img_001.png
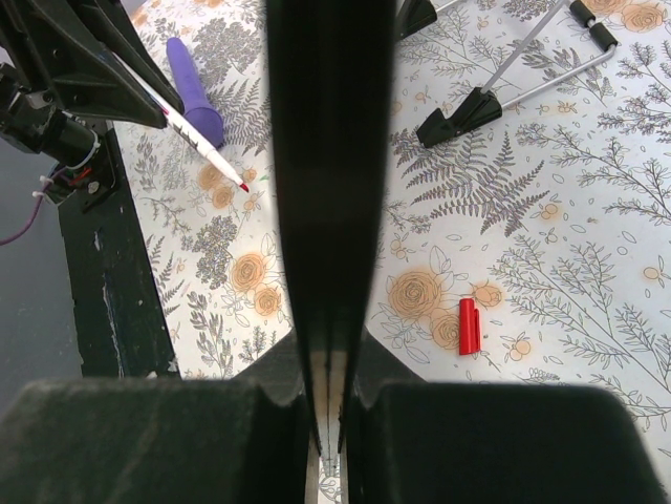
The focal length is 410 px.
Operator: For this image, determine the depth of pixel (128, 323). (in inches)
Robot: 18.0 inches.
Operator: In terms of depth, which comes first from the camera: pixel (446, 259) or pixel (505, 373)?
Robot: Pixel (505, 373) is nearer.
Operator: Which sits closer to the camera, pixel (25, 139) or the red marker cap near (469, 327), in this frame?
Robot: Closer: the red marker cap near (469, 327)
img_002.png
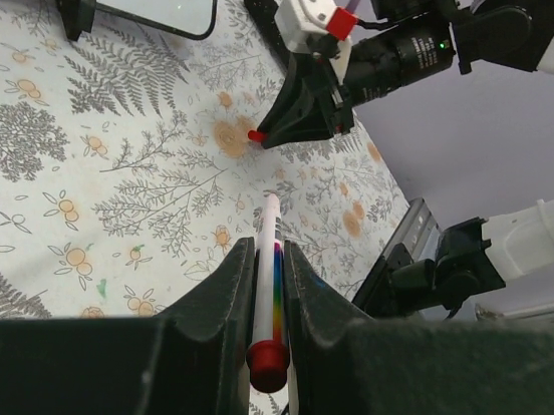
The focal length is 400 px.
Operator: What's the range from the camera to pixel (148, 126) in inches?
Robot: Somewhere near 13.7 inches.
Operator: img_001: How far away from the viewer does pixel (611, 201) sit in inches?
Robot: Around 11.8 inches.
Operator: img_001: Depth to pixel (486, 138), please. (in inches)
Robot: Roughly 14.1 inches.
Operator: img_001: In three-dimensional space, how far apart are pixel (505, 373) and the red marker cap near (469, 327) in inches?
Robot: Looks like 1.6 inches.
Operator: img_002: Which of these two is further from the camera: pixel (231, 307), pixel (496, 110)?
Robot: My answer is pixel (496, 110).
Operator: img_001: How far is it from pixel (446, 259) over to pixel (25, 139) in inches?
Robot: Roughly 21.0 inches in a straight line.
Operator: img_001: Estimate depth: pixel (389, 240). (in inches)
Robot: Its depth is about 14.3 inches.
